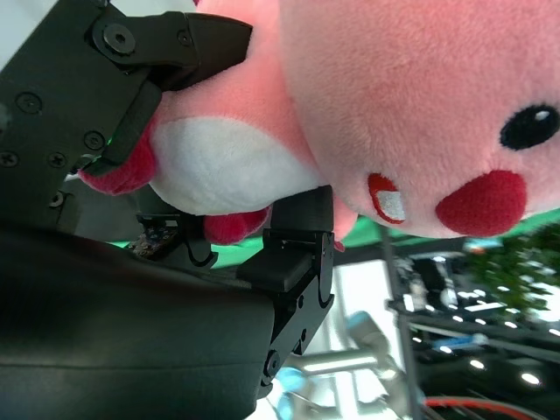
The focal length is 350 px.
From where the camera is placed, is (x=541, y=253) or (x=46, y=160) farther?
(x=541, y=253)

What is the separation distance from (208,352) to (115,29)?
69 mm

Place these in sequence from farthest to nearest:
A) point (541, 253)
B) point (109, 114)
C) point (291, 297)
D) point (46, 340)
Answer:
1. point (541, 253)
2. point (291, 297)
3. point (109, 114)
4. point (46, 340)

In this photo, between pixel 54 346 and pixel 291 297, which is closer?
pixel 54 346

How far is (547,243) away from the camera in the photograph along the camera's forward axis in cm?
349.3

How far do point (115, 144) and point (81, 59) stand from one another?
0.68 inches

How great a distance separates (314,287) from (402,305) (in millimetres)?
581

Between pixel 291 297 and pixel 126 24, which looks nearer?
pixel 126 24

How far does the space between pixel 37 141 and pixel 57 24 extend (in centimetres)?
2.2

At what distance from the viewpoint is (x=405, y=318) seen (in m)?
0.647

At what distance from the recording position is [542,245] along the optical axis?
3.510 meters

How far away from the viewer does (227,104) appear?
0.272 feet

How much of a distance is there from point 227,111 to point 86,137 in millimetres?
31

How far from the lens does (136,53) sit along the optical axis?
73 mm

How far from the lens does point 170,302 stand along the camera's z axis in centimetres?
6.4

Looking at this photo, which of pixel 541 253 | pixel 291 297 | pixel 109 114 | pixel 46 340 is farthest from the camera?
pixel 541 253

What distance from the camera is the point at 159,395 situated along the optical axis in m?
0.063

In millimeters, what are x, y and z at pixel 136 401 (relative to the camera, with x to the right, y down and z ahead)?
(-25, 33, 60)

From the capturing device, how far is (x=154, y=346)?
0.060 m

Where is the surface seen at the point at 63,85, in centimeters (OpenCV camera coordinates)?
(-4.1, -2.4, 6.5)

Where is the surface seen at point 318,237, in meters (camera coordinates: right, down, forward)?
(0.013, 0.009, 0.126)

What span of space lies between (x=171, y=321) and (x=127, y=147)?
0.128ft

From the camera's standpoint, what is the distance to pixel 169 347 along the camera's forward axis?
6.3 centimetres
